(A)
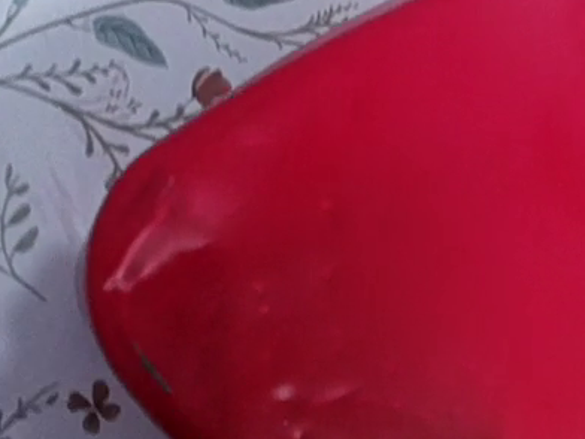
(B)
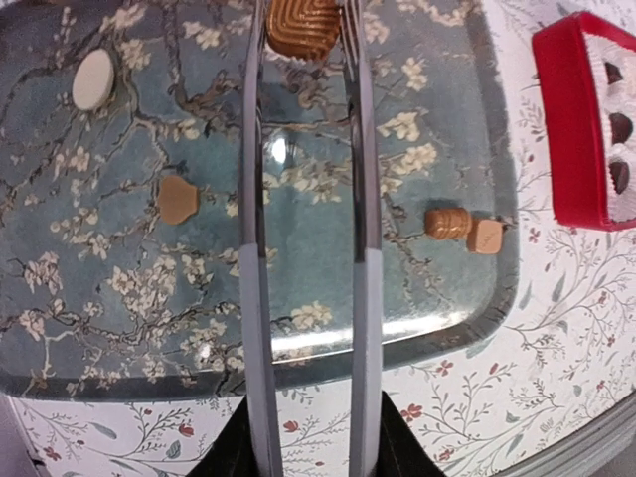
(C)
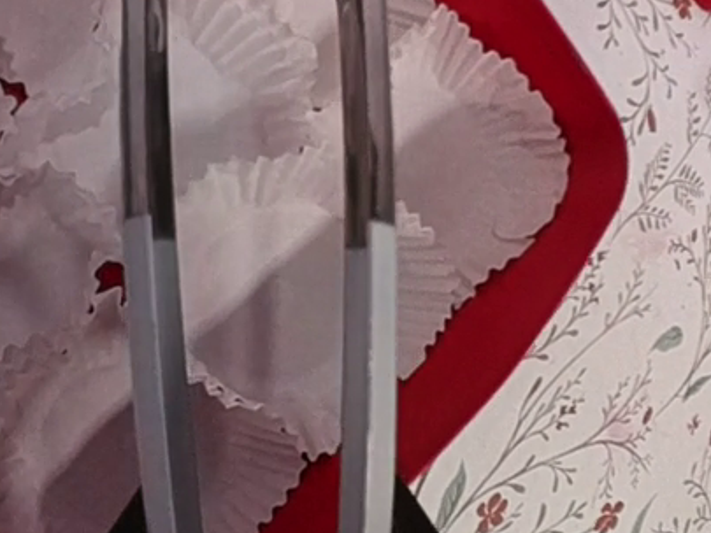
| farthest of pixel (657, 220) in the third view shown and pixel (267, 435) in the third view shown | pixel (657, 220) in the third view shown |
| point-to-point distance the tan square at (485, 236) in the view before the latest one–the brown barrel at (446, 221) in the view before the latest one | 4 centimetres |
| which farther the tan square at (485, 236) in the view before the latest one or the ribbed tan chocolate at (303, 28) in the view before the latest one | the tan square |
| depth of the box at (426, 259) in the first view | 8 centimetres |
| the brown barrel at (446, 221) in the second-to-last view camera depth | 21 centimetres |
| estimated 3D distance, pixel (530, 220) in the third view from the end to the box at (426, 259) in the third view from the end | 3 centimetres |
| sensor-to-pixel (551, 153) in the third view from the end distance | 10 centimetres |
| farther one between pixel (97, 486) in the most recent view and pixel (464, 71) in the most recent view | pixel (464, 71) in the most recent view |
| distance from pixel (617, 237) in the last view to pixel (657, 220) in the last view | 3 centimetres |
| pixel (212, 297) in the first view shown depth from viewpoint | 7 centimetres |
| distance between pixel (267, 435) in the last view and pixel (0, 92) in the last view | 11 centimetres |
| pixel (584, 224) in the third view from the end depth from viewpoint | 11 centimetres |
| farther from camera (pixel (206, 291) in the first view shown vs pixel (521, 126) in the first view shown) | pixel (521, 126) in the first view shown |
